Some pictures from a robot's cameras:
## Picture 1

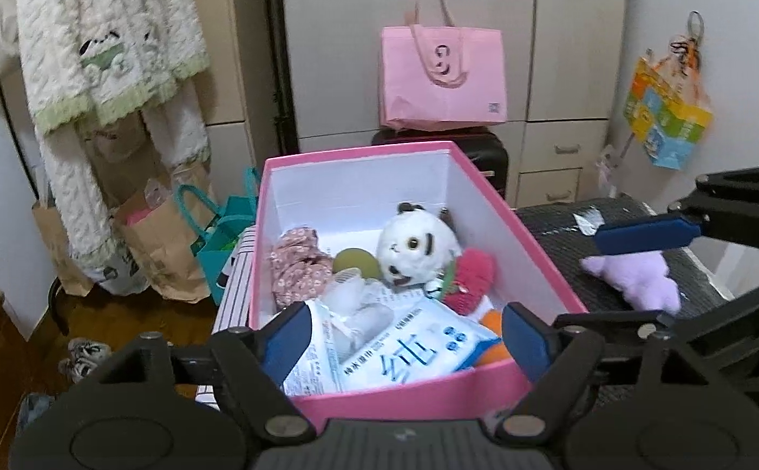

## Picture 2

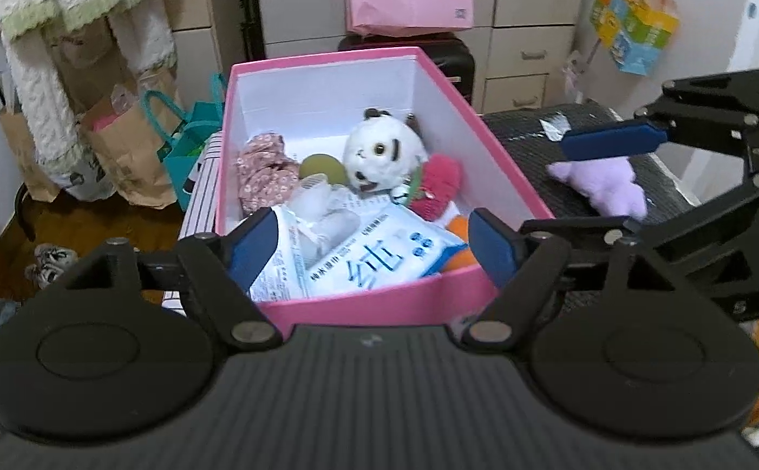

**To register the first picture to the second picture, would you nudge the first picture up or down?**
up

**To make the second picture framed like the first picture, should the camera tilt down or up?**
up

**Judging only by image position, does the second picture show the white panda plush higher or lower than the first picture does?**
higher

